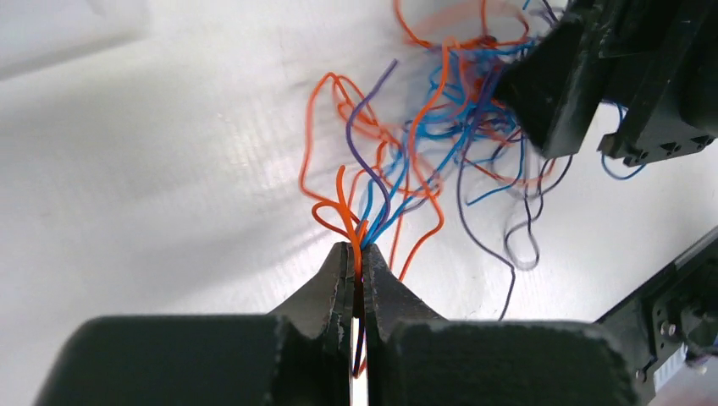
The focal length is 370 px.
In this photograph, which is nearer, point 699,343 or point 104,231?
point 104,231

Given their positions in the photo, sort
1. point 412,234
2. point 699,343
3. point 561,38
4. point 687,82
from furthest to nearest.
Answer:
point 699,343, point 412,234, point 561,38, point 687,82

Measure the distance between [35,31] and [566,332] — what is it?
191mm

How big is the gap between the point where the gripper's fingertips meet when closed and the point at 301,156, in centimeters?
6.5

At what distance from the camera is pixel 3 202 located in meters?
0.14

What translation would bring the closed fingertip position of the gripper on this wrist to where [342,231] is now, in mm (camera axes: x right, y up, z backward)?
(-10, 5, -50)

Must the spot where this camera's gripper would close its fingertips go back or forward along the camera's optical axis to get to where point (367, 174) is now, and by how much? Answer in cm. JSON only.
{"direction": "forward", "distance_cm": 5.4}

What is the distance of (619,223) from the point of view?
31.0 centimetres

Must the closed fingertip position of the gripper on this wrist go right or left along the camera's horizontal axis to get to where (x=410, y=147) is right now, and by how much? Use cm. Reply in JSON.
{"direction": "right", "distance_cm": 2.8}

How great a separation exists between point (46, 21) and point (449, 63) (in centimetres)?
18.7

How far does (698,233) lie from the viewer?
37.0 centimetres

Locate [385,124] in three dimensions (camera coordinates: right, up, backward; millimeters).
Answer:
(12, 46, -204)

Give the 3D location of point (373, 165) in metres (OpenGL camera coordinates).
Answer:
(0.005, 0.023, -0.205)

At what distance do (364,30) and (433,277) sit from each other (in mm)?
150

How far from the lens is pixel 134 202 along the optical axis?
15.8 centimetres

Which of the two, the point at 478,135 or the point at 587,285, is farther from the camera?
the point at 587,285

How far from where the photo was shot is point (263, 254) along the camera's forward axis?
0.608 feet

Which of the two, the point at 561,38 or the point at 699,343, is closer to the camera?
the point at 561,38

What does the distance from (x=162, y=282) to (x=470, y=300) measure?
0.19 metres

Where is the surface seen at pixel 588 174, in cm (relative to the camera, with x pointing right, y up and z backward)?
(17.6, 2.5, -28.5)

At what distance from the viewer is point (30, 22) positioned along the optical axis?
13.5 centimetres

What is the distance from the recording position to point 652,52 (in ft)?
0.48

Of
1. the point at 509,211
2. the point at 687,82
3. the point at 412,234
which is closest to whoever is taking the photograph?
the point at 687,82

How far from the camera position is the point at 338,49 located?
0.614ft

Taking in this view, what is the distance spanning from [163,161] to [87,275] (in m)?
0.06

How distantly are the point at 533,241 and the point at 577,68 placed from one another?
145 millimetres

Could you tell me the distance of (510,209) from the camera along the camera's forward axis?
0.832 ft
